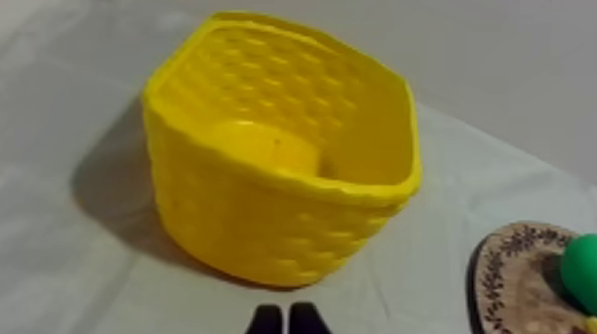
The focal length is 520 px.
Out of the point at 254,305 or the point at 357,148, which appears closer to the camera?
the point at 254,305

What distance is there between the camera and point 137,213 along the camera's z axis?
1.252 feet

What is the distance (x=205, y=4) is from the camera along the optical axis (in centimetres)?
69.0

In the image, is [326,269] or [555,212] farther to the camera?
[555,212]

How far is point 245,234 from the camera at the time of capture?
32.1 cm

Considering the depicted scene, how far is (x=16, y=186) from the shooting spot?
364 mm

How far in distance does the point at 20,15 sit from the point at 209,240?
42.6 cm

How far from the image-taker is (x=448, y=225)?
49.7 centimetres

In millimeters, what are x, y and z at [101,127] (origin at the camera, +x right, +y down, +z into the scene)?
(-182, -39, 455)

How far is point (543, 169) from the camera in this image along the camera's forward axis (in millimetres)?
675

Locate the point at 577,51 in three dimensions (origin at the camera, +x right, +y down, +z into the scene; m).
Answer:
(0.383, -0.163, 0.619)

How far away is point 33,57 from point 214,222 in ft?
1.148

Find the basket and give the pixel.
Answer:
(279, 167)

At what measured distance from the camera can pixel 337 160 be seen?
0.492m

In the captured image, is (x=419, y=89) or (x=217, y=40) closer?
(x=217, y=40)

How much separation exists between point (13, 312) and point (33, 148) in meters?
0.172

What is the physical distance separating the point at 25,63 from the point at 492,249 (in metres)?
0.525

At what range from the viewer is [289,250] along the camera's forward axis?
329mm
